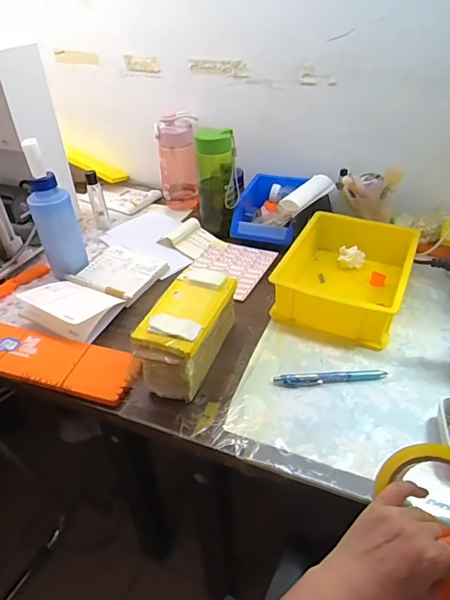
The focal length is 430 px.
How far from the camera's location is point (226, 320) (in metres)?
0.609

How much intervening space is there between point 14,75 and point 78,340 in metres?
0.429

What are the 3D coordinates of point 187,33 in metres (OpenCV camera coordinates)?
(-0.070, -0.500, 0.816)

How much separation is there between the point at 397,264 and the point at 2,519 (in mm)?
1029

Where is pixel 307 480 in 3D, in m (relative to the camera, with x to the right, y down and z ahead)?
(0.086, 0.188, 0.453)

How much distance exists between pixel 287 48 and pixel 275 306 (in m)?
0.497

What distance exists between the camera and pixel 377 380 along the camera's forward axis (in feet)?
1.797

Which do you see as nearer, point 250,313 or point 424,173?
point 250,313

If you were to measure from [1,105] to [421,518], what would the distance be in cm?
79.1

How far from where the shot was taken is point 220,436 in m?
0.496

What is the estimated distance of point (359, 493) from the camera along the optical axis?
0.442 m

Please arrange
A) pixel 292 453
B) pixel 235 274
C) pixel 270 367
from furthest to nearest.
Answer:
1. pixel 235 274
2. pixel 270 367
3. pixel 292 453

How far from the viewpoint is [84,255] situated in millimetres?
770

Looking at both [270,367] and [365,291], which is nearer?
[270,367]

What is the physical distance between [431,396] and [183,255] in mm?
470

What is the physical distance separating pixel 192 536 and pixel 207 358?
0.440 m

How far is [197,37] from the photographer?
81.8cm

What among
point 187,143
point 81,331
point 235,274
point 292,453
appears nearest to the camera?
point 292,453

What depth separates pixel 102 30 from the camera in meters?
0.863

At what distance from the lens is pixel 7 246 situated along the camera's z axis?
0.754 m

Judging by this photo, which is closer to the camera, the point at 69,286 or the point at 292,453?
the point at 292,453

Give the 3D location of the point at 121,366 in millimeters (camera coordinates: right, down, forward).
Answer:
(-138, 88, 579)

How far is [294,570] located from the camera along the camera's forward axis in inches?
18.00
